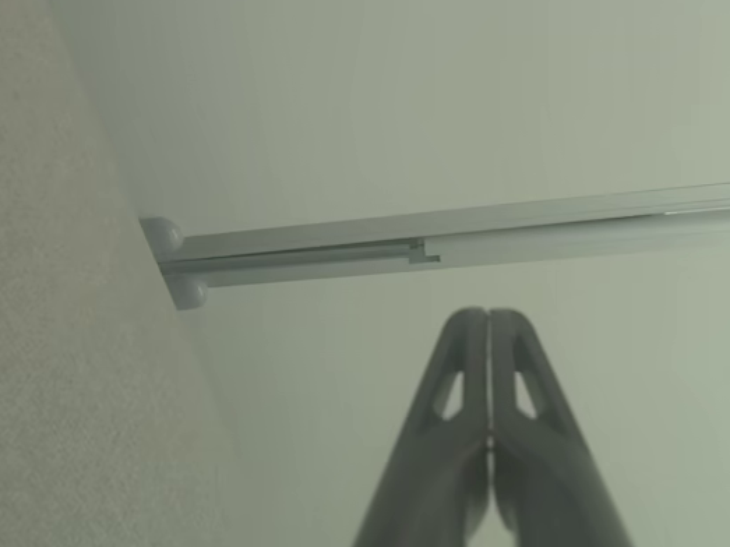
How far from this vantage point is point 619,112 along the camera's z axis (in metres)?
0.63

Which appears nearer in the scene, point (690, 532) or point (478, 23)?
point (478, 23)

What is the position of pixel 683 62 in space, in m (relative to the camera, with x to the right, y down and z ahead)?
(0.292, -0.197, 0.593)

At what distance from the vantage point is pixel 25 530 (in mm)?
261

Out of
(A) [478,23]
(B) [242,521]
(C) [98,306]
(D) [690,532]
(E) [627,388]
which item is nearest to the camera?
(C) [98,306]

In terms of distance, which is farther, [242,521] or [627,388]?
[627,388]

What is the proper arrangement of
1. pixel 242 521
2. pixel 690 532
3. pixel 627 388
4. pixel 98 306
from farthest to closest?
pixel 690 532 → pixel 627 388 → pixel 242 521 → pixel 98 306

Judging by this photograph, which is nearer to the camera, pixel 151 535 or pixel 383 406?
pixel 151 535

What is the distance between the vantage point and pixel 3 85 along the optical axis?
29.0 cm

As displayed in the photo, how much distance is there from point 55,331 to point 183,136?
0.42 metres

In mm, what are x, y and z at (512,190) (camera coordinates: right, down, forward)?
(150, -85, 683)

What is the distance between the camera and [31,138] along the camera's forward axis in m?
0.30

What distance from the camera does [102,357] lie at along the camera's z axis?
33.3 centimetres

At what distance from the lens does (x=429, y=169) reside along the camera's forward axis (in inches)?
26.71

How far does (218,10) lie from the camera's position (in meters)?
0.62

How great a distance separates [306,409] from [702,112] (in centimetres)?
56.8

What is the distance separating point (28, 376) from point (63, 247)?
0.204 ft

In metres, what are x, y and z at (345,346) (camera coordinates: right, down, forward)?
(-0.020, 0.085, 0.813)

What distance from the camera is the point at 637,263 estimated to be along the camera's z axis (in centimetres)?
71.3

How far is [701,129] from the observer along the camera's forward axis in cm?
62.4

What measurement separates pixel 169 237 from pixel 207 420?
1.109 ft

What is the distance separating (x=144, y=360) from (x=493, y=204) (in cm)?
41.7

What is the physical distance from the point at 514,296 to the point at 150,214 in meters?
0.39
